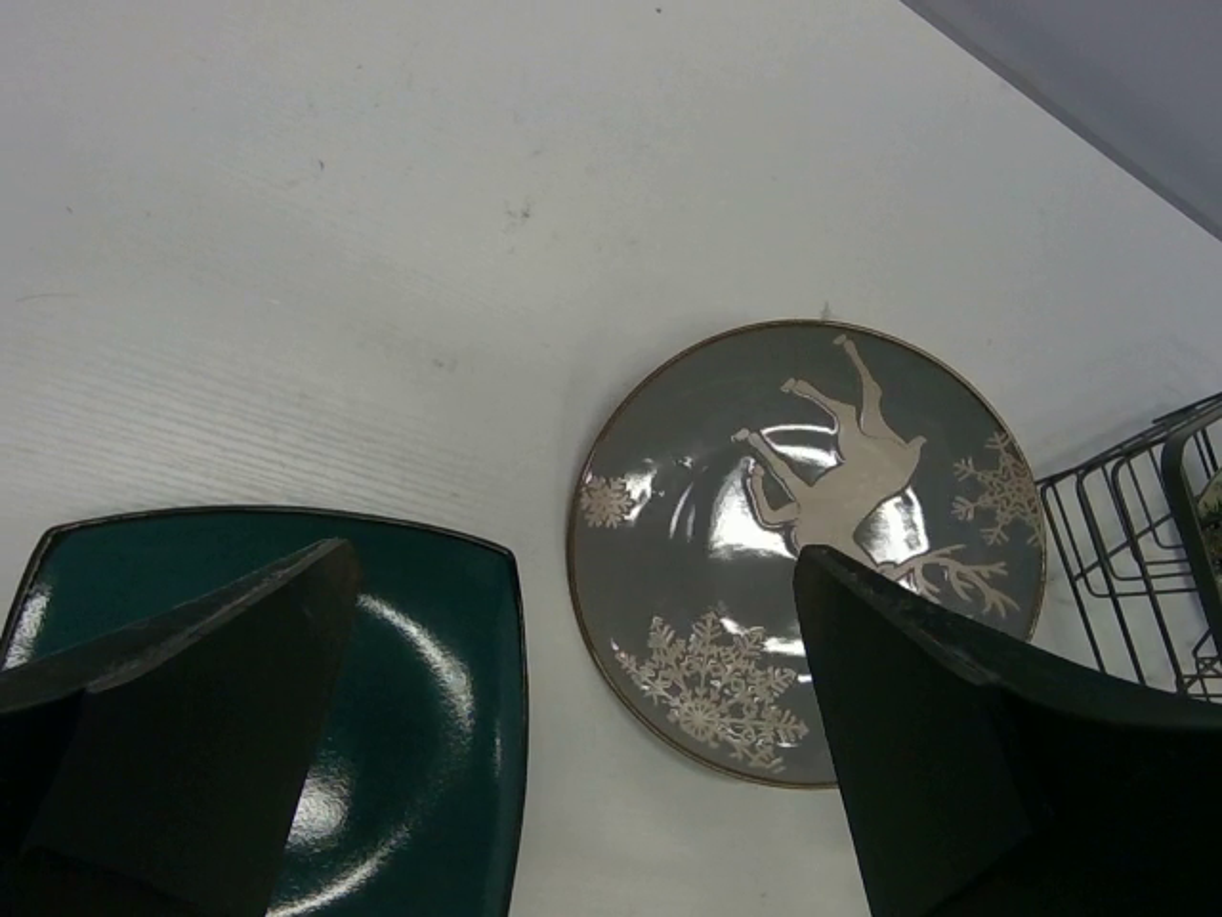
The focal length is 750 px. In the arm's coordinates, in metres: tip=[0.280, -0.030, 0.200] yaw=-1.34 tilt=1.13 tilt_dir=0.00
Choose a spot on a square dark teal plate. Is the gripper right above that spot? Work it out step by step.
Square dark teal plate: at (382, 728)
Going straight down, the gripper lands at: (405, 585)
Offset right in the picture ≈ -0.005 m
Offset up in the picture ≈ -0.054 m
Picture right, in the arm's axes = (cos(yaw), sin(yaw)) = (cos(-1.34), sin(-1.34)) = (0.229, -0.973)
Picture up, in the arm's axes = (-sin(yaw), cos(yaw)) = (0.973, 0.229)
Move = offset right · picture right + offset up · picture up = -0.005 · (0.229, -0.973) + (-0.054) · (0.973, 0.229) = (-0.054, -0.008) m
Target = tip + move = (0.280, -0.030) + (-0.054, -0.008) = (0.226, -0.038) m
Length of the move = √((-0.054)² + (-0.008)²) = 0.055 m
Lined up (within 0.02 m)? 0.055 ≥ 0.02, so no
